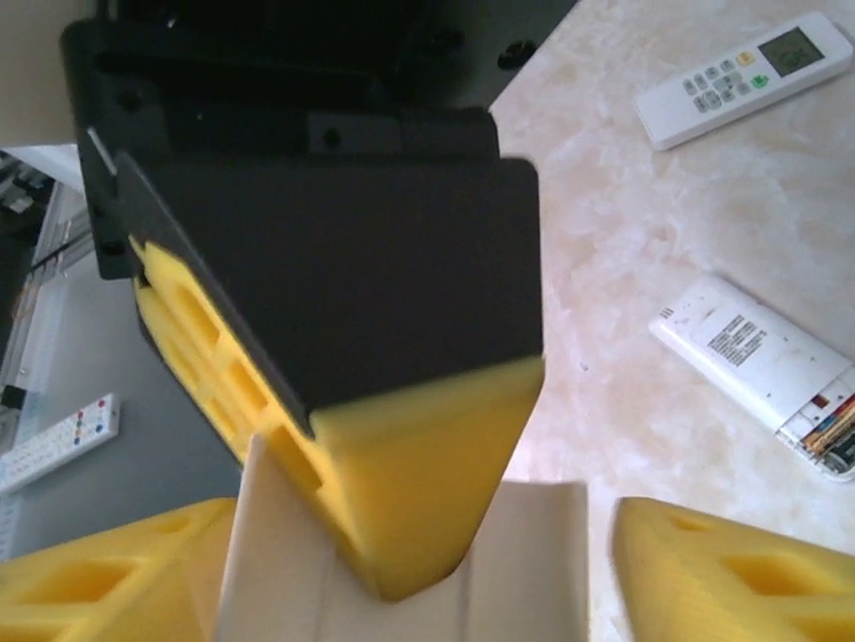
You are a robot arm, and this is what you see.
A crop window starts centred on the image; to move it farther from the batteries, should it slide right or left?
left
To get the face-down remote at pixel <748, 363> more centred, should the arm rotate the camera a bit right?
yes
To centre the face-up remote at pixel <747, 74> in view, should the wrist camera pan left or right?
right
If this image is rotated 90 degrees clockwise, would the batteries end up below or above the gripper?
below
